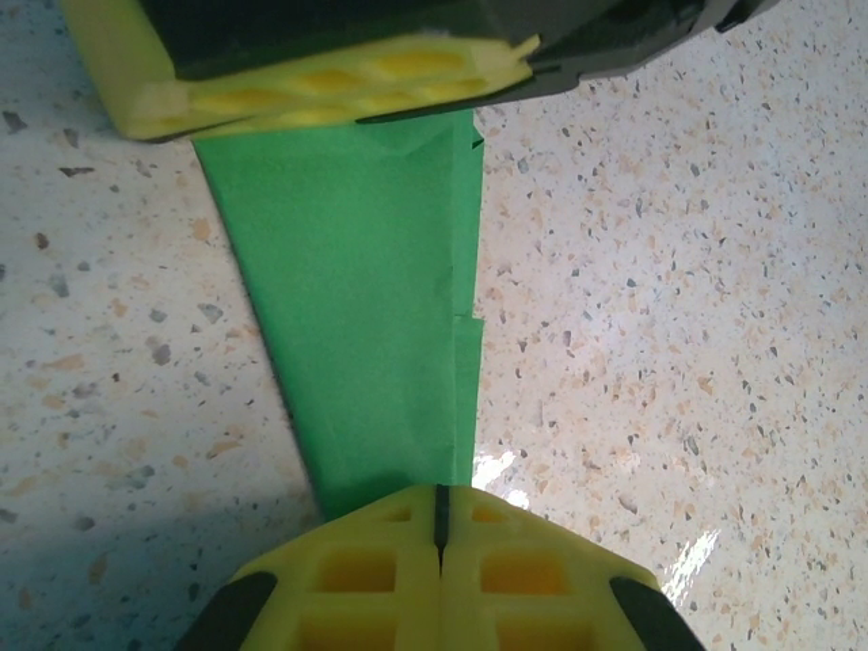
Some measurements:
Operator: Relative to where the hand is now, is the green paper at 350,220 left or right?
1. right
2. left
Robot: 2
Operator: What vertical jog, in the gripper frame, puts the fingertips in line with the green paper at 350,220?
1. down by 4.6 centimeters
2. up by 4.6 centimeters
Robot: 2
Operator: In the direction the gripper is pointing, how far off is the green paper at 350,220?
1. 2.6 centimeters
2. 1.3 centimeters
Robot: 1
